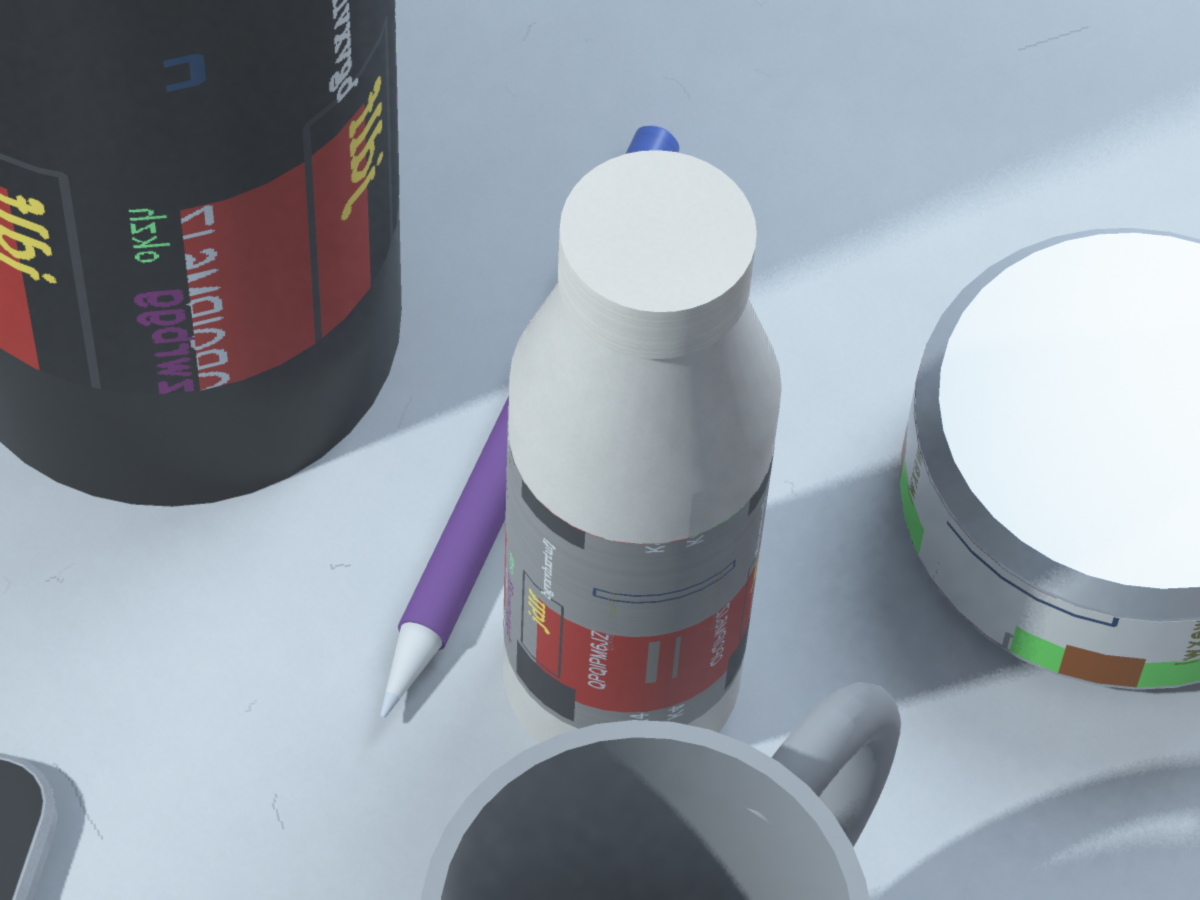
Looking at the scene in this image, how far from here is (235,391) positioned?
25.95 inches

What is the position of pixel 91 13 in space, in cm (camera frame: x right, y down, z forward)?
(-7.9, -6.7, 56.1)

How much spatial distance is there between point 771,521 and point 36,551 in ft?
0.456

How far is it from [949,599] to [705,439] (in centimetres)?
11.9

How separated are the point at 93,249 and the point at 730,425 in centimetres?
11.8

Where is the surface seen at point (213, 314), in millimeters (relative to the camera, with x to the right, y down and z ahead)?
(-68, -24, 636)

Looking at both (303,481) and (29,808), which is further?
(303,481)

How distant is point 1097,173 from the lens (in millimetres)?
737

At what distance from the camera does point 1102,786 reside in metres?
0.664

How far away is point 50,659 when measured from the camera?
671 millimetres

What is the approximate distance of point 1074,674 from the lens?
66.9 centimetres

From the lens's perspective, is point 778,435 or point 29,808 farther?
point 778,435

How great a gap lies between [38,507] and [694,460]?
0.166m

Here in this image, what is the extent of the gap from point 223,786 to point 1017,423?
15.9 centimetres

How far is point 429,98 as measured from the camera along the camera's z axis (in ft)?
2.430

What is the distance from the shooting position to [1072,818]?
2.167ft

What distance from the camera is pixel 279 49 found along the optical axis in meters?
0.584

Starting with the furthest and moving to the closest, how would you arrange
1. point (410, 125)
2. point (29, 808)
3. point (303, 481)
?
point (410, 125), point (303, 481), point (29, 808)

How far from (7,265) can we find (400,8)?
0.149m

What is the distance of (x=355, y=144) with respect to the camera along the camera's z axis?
626 millimetres

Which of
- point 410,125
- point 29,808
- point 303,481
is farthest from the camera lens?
point 410,125

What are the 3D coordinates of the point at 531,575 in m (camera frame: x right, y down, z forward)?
(-0.012, 0.021, 0.617)
